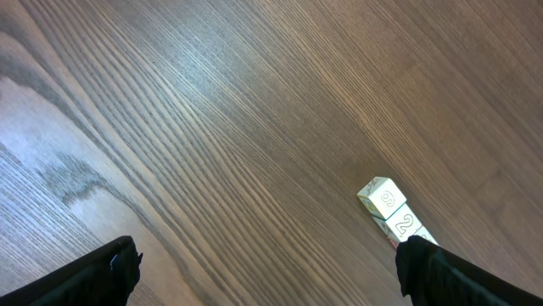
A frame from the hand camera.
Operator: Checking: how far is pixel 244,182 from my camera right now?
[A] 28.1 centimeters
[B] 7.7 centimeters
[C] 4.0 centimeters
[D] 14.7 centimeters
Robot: A
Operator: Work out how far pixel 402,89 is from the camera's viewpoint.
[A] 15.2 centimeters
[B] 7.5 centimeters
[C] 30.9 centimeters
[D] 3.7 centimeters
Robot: C
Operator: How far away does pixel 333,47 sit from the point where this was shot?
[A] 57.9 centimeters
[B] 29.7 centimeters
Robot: B
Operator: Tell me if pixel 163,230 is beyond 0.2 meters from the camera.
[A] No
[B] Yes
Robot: B
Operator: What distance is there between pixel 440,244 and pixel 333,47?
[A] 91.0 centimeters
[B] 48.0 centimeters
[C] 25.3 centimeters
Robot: C
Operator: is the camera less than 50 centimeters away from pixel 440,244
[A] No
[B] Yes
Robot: B
